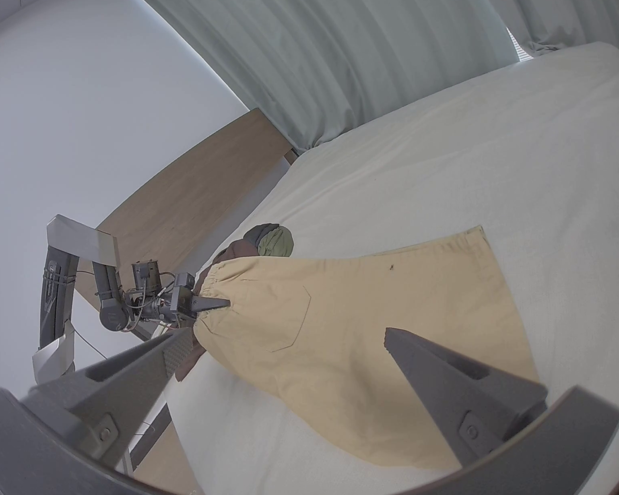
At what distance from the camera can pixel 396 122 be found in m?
0.775

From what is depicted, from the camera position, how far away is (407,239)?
0.337m

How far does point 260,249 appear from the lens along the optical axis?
0.591 metres

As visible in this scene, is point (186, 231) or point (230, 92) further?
point (230, 92)

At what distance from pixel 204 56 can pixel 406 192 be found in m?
1.609

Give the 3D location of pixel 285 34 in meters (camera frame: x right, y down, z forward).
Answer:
(-0.099, -1.163, 0.802)

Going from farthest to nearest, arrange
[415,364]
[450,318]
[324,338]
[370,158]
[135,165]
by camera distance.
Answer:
[135,165] > [370,158] > [324,338] > [450,318] > [415,364]

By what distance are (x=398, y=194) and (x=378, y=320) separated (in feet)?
0.977

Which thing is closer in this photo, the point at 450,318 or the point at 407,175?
the point at 450,318

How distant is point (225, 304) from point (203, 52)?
1659 millimetres

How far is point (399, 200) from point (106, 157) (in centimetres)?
123.5

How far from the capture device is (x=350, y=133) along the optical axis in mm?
1075

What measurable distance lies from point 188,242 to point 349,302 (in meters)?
0.889

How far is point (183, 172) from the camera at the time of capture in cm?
90.8

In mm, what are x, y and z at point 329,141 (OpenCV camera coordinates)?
(138, -671, 1235)

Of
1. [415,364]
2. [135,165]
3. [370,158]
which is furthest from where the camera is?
[135,165]

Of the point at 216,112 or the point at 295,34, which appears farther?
the point at 216,112

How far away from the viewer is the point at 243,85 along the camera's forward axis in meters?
1.106

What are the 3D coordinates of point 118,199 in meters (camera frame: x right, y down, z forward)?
(-0.886, -0.205, 0.716)

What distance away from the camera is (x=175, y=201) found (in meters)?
0.877

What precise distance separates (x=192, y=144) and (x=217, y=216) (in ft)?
1.523

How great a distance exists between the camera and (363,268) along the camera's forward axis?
12.75 inches

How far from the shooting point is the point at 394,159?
55.3 centimetres
